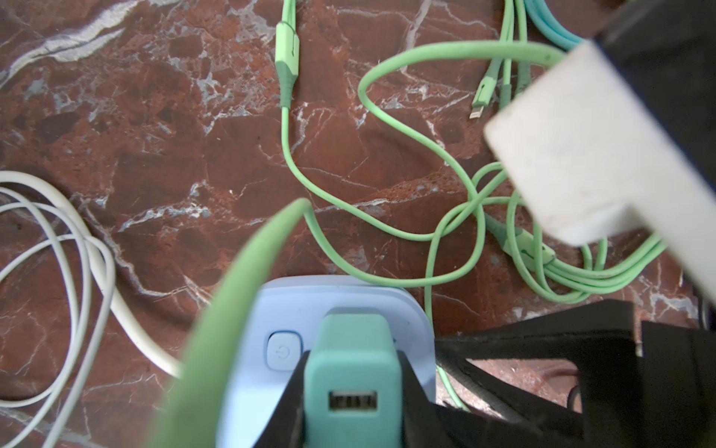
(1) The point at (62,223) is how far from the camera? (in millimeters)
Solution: 149 millimeters
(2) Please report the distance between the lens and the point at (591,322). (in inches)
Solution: 3.4 inches
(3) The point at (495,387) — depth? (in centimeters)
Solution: 11.5 centimeters
